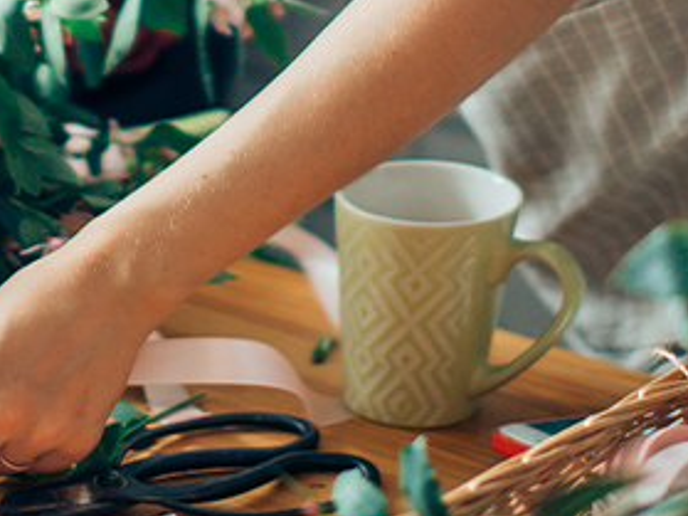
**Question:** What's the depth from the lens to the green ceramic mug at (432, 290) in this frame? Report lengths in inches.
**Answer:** Around 42.9 inches.

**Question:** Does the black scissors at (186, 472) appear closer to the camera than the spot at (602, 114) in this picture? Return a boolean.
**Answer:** True

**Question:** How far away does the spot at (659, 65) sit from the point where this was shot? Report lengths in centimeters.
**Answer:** About 120.4 centimeters.

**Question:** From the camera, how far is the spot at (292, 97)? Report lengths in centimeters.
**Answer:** Roughly 105.2 centimeters from the viewpoint.

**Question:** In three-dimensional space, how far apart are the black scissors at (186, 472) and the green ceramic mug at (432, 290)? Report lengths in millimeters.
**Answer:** Close to 132 millimeters.

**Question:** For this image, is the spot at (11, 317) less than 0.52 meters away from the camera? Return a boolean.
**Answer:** False

